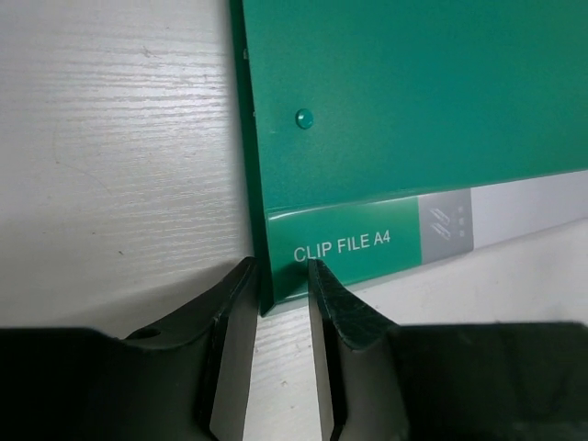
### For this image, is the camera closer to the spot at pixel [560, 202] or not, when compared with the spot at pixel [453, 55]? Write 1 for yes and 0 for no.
0

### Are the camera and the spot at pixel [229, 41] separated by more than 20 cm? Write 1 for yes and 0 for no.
0

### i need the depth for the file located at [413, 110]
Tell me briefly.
It's 17.6 cm away.

